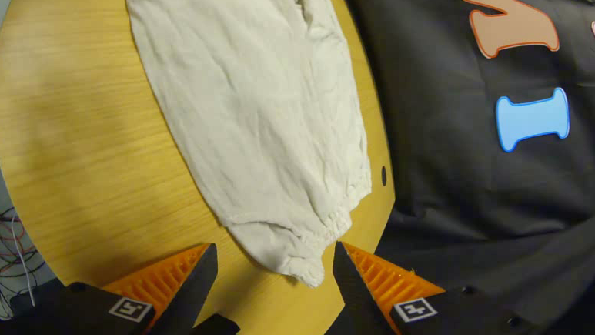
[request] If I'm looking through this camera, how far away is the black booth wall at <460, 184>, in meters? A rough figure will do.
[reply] Roughly 0.65 meters.
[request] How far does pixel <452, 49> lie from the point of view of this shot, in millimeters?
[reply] Roughly 489 millimeters.
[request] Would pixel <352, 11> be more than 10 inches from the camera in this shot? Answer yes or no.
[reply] Yes.
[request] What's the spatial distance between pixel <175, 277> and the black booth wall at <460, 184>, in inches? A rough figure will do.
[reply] Roughly 31 inches.
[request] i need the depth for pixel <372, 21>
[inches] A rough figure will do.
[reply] Roughly 22 inches.
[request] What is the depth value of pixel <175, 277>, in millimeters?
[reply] Roughly 85 millimeters.
